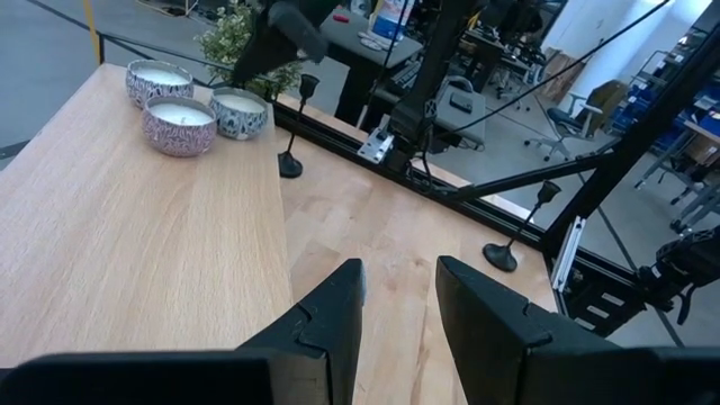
the patterned candle bowl near 178,118 approach depth from fingertips (millimeters)	240
the patterned candle bowl near 178,118 horizontal side vs hand	left
EE vertical move in image to aim at the patterned candle bowl near 178,118	up
